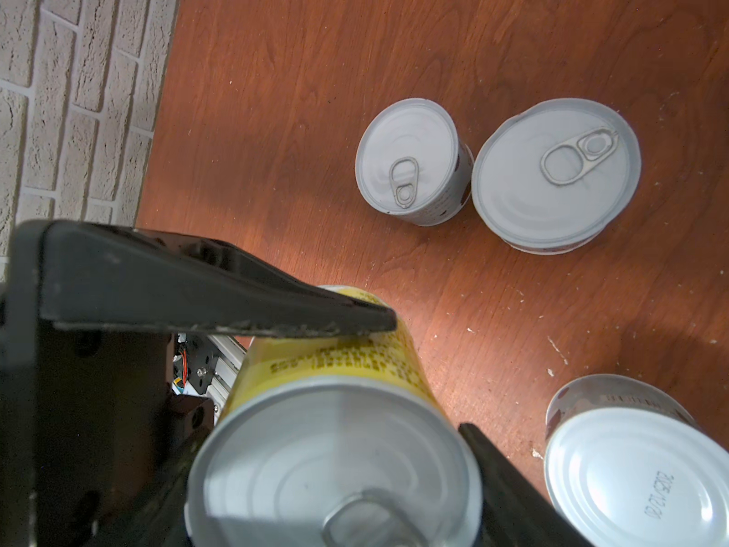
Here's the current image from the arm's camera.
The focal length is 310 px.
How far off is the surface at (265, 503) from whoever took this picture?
Approx. 0.070 metres
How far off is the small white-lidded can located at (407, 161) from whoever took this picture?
Approx. 0.217 metres
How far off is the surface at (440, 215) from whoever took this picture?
Approx. 0.244 metres
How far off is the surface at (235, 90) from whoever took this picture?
Approx. 0.404 metres
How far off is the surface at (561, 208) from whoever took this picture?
Approx. 0.175 metres
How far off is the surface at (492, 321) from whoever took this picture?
Approx. 0.247 metres
